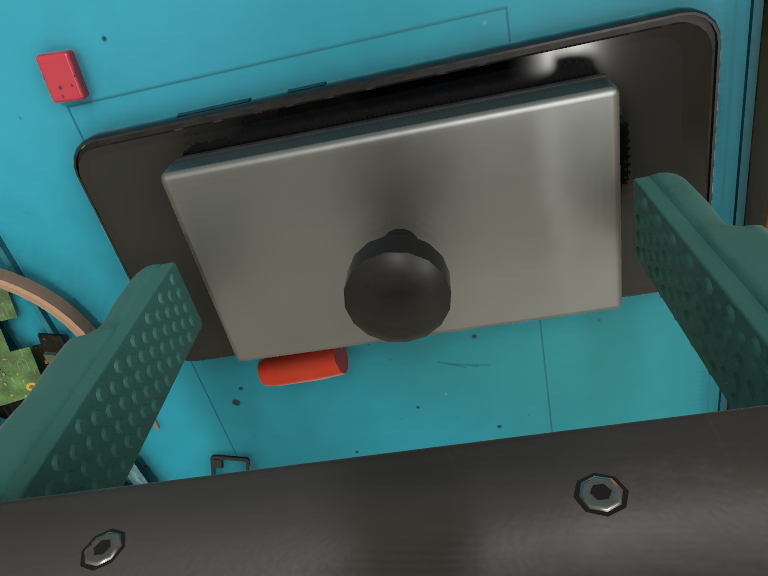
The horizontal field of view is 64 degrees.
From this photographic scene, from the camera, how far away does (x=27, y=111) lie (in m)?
0.165

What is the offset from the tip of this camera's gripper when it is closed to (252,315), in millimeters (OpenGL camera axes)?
(-40, -15, -19)

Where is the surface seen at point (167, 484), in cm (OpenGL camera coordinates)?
(-2.5, -2.2, -7.0)

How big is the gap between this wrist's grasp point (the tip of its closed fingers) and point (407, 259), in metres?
0.022

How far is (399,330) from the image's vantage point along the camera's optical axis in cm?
13.7

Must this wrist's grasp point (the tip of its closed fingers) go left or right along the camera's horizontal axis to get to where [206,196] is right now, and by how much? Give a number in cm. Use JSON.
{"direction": "left", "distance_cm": 4.8}

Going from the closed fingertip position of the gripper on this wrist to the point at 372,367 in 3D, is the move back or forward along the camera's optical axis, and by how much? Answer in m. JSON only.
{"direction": "forward", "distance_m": 0.054}

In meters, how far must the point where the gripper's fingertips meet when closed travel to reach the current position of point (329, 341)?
0.038

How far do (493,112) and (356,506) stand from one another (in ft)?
0.337

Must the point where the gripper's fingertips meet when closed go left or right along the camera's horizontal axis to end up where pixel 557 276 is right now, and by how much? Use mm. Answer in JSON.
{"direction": "right", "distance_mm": 41}

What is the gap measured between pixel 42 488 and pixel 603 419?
0.174 metres

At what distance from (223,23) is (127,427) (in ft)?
0.320

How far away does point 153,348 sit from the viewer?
0.137 m

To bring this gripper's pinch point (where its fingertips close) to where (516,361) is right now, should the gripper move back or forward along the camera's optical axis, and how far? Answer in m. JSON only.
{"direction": "forward", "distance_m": 0.049}

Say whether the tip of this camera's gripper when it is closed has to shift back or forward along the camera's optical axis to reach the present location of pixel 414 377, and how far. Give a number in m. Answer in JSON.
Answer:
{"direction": "forward", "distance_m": 0.055}

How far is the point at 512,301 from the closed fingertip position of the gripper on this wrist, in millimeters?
35

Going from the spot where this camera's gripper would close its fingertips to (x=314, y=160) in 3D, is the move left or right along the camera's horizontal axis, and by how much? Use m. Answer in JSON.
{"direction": "left", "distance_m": 0.020}

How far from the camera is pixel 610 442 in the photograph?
2.43 inches

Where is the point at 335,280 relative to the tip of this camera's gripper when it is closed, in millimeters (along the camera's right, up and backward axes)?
(-17, -6, -12)

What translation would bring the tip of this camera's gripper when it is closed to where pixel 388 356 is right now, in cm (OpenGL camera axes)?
(-0.2, -3.0, -5.1)
